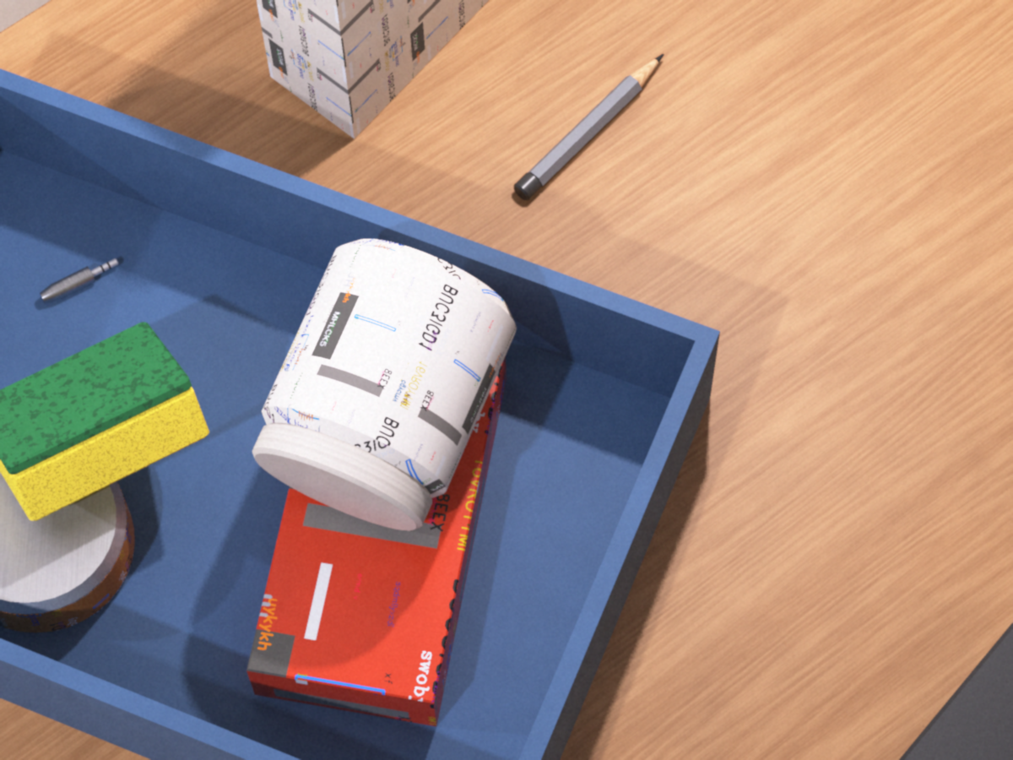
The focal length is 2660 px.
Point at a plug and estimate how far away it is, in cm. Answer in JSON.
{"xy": [74, 282], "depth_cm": 127.8}
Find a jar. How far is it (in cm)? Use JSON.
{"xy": [384, 382], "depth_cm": 112.6}
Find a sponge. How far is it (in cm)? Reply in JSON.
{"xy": [94, 420], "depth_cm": 116.1}
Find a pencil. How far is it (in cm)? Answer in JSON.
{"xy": [583, 131], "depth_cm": 130.9}
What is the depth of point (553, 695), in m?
1.126
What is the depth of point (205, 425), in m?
1.186
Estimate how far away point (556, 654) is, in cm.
120.9
